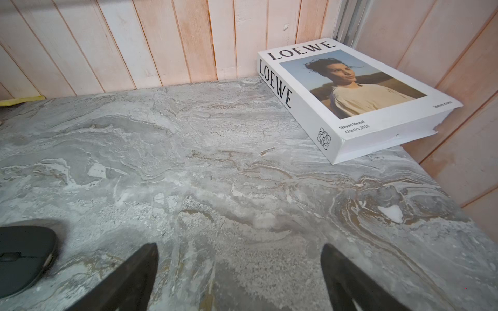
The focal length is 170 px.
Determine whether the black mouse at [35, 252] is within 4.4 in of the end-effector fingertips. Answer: no
